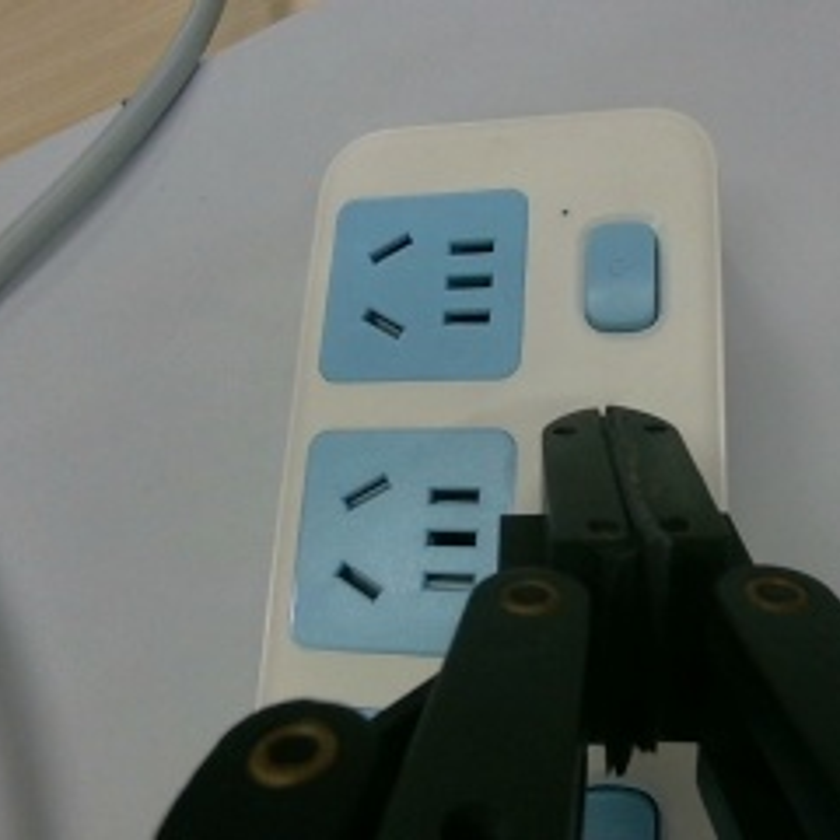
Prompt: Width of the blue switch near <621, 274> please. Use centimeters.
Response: About 1.1 centimeters.

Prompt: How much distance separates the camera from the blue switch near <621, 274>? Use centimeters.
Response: About 11.9 centimeters.

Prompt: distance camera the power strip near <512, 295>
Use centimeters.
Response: About 12.3 centimeters.

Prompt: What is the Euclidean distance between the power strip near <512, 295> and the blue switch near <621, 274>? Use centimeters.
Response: About 1.8 centimeters.

